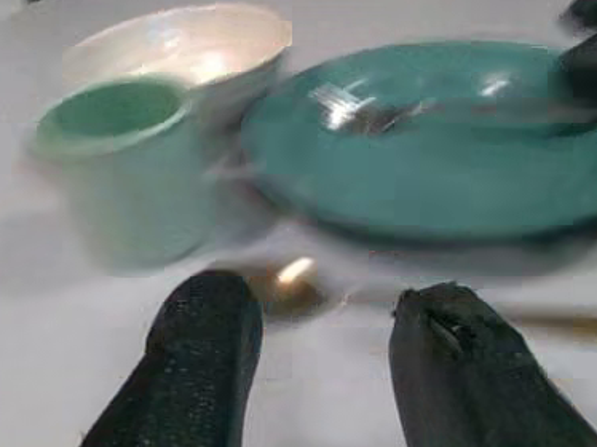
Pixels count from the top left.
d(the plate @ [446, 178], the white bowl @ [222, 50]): 21.2 cm
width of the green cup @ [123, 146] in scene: 7.1 cm
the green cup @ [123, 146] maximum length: 10.4 cm
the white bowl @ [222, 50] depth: 48.9 cm
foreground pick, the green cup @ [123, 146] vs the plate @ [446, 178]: the green cup
